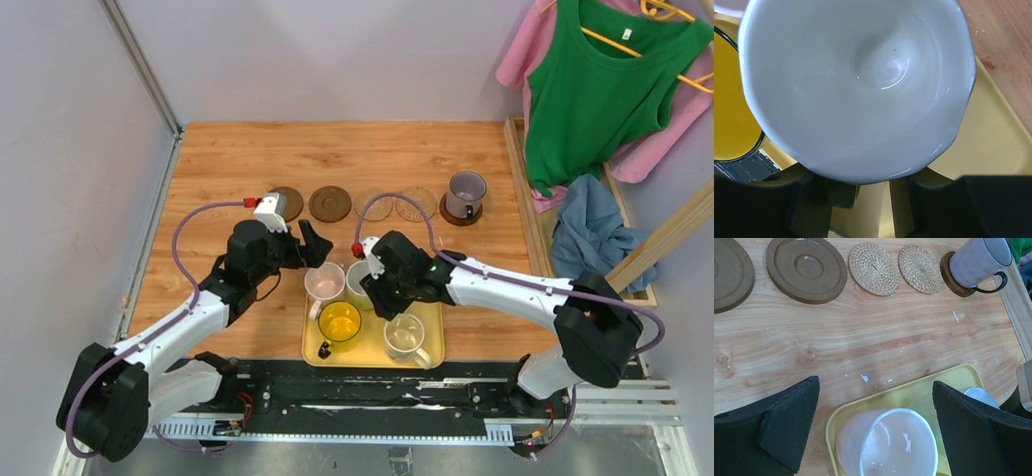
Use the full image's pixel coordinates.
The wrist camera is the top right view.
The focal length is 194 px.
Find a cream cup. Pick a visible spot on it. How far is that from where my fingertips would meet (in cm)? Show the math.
Where the fingertips would meet: pixel (863, 143), depth ~ 14.9 cm
Cream cup: pixel (858, 84), depth ~ 10.1 cm
Ahead = object depth - fingertip depth = 10.1 - 14.9 = -4.8 cm
Right of the fingertips ~ -0.1 cm
Down from the fingertips ~ -3.7 cm
Distance = sqrt(ahead**2 + right**2 + down**2) = sqrt((-4.8)**2 + (-0.1)**2 + (-3.7)**2) = 6.1 cm
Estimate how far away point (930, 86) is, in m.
0.087
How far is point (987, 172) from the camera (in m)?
0.188
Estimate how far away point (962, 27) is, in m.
0.075
